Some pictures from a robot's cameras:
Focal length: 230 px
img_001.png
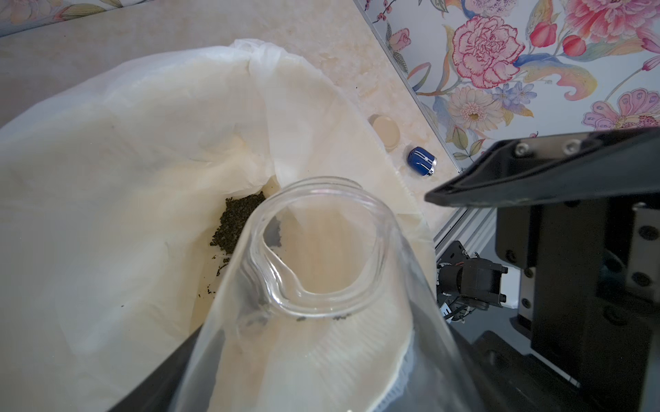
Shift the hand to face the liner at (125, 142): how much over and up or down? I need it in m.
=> Translate 0.137 m to the left and 0.050 m up.
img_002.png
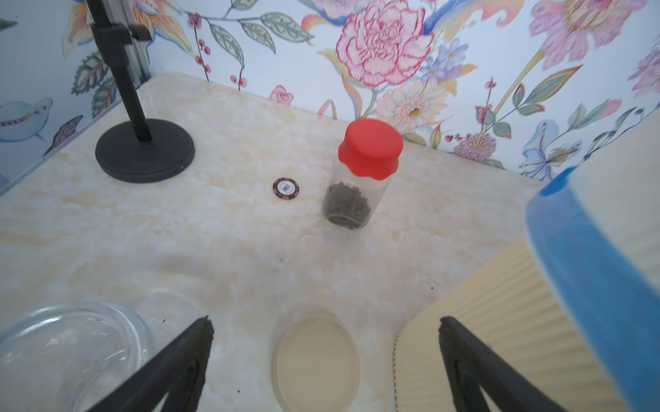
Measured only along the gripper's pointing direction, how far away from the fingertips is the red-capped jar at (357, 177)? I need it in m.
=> Something like 0.176 m.
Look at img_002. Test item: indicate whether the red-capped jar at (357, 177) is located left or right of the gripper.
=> I'd say right.
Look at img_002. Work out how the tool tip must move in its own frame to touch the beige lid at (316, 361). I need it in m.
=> The fingertips need to go 0.011 m to the left, 0.150 m down and 0.076 m forward.
